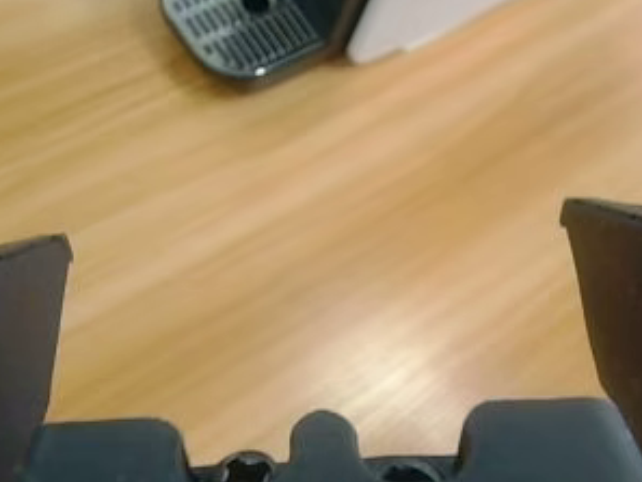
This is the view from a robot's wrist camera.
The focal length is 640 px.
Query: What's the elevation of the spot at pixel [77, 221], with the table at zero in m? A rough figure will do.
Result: 0.00 m.
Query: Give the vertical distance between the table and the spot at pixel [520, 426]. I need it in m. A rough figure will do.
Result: 0.28 m.
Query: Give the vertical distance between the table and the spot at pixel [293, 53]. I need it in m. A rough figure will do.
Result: 0.02 m.
